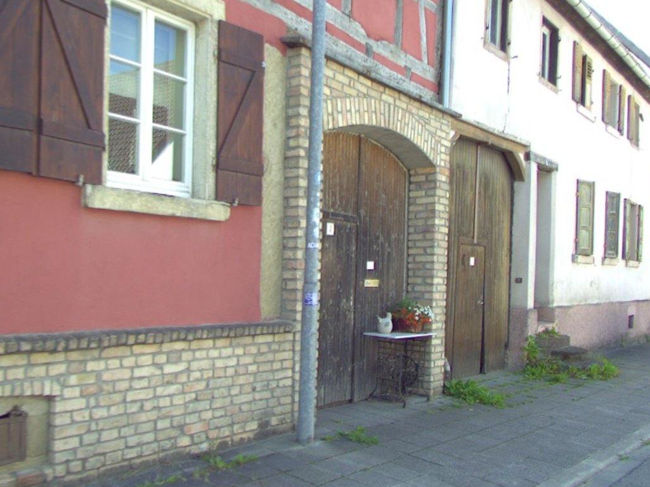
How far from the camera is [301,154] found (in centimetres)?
565

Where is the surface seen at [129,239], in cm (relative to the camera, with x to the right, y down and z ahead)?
(-135, -3, 423)

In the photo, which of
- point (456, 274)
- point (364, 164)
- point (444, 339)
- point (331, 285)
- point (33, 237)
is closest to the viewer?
point (33, 237)

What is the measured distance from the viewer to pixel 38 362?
3480 mm

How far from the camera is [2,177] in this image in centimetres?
345

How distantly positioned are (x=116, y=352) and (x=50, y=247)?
798mm

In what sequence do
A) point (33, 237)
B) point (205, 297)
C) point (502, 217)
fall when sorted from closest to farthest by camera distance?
point (33, 237)
point (205, 297)
point (502, 217)

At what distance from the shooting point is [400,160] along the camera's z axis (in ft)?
26.0

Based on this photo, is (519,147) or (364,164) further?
(519,147)

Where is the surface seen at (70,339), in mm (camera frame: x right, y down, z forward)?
(-1541, 561, 3615)

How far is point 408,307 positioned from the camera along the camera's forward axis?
7.53 metres

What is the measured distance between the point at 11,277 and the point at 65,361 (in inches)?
23.5

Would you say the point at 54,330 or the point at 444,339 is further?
the point at 444,339

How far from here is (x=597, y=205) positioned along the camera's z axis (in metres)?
14.0

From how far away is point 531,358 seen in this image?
10839 mm

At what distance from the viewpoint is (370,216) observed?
289 inches

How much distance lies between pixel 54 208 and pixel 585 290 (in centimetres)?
1178

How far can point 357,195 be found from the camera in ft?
23.3

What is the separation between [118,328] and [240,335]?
1.16 metres

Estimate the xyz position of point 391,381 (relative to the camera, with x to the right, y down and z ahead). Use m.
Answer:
(0.72, 1.48, 7.18)

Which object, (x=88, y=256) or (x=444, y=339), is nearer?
(x=88, y=256)

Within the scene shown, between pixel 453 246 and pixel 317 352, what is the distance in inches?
169

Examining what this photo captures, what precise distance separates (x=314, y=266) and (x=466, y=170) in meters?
4.34
